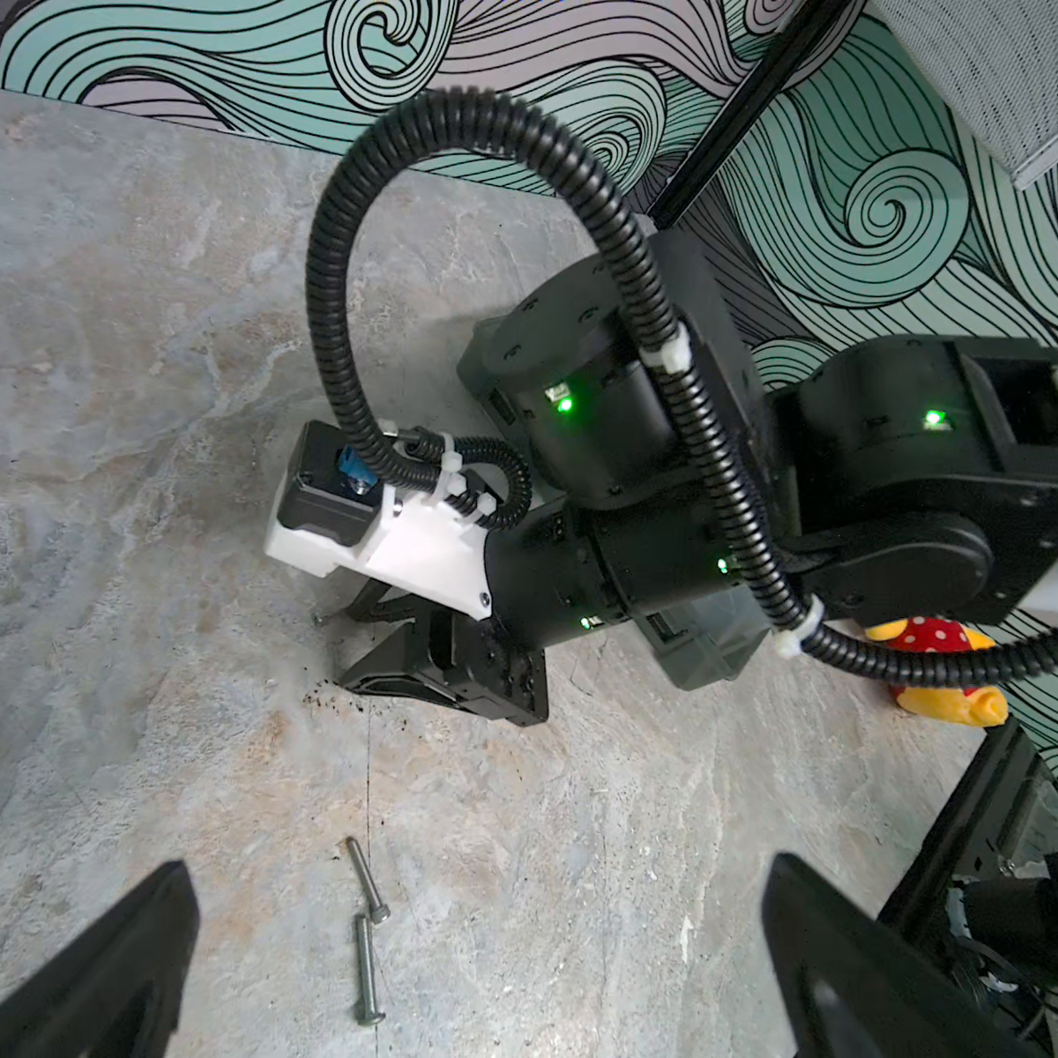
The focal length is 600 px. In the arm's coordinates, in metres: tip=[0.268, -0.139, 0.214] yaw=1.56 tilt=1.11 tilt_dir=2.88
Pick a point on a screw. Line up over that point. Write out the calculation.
Screw: pixel (362, 868)
Where the gripper would land: (259, 924)
Error right in the picture ~ 0.042 m
Error up in the picture ~ 0.022 m
Picture right, in the arm's axes = (cos(yaw), sin(yaw)) = (cos(1.56), sin(1.56)) = (0.011, 1.000)
Picture up, in the arm's axes = (-sin(yaw), cos(yaw)) = (-1.000, 0.011)
Move = error right * picture right + error up * picture up = 0.042 * (0.011, 1.000) + 0.022 * (-1.000, 0.011) = (-0.022, 0.042) m
New position = tip + move = (0.268, -0.139) + (-0.022, 0.042) = (0.246, -0.097) m
Length of the move = sqrt((-0.022)**2 + 0.042**2) = 0.047 m
Lined up before the move (within 0.02 m)? 0.047 >= 0.02, so no
